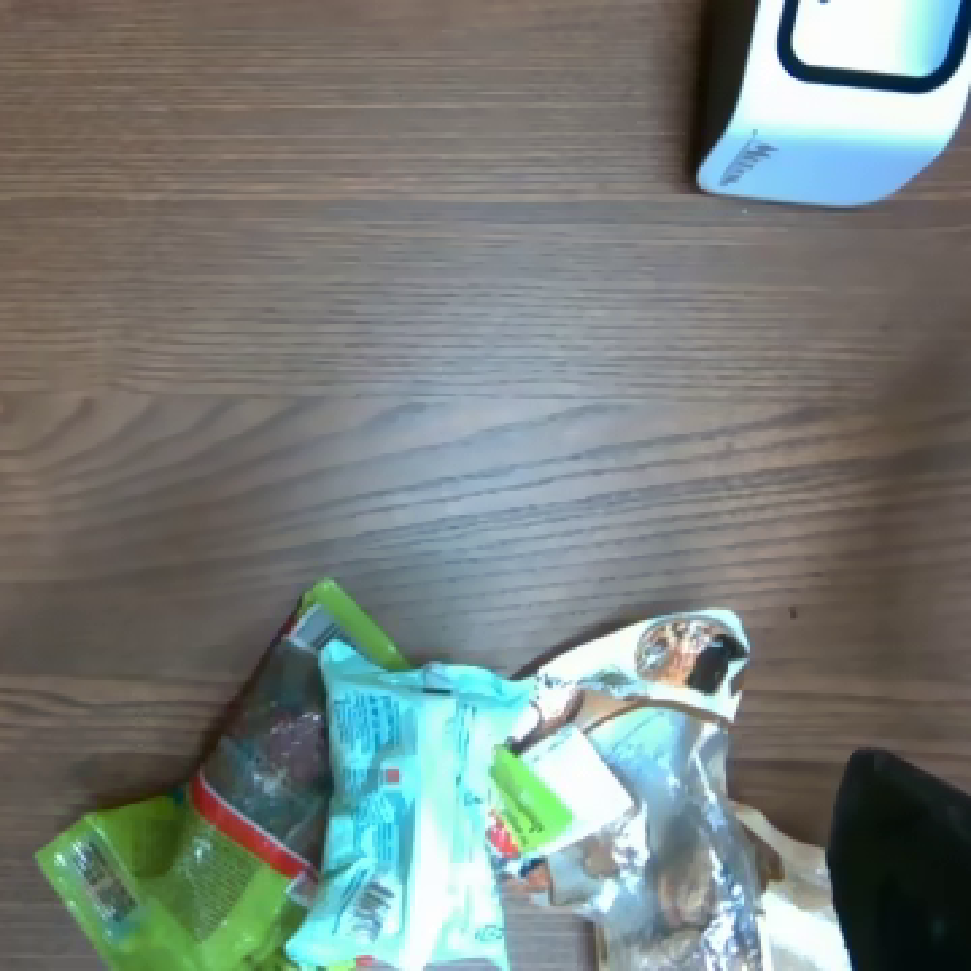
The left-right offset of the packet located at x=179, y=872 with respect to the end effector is 6.9 centimeters left.
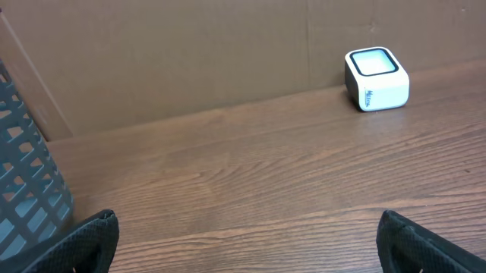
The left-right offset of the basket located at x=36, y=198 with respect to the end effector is 23.0 centimeters left.
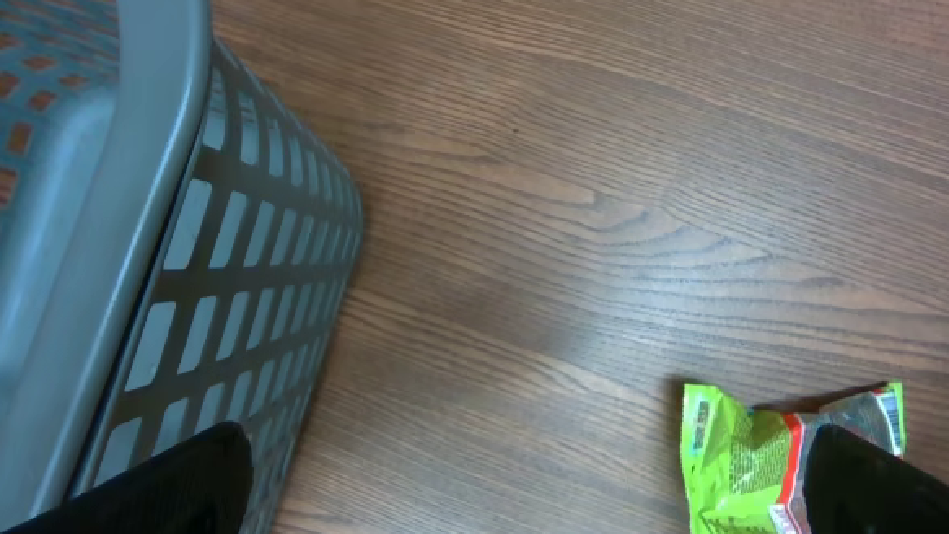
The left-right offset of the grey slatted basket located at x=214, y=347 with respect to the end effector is 10.9 centimeters left.
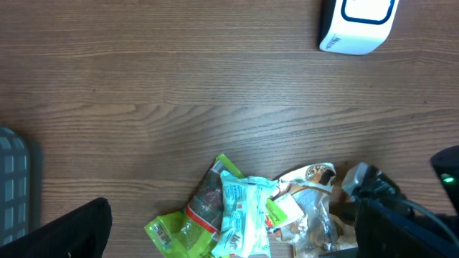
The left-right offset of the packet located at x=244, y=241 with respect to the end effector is 2.0 centimeters right.
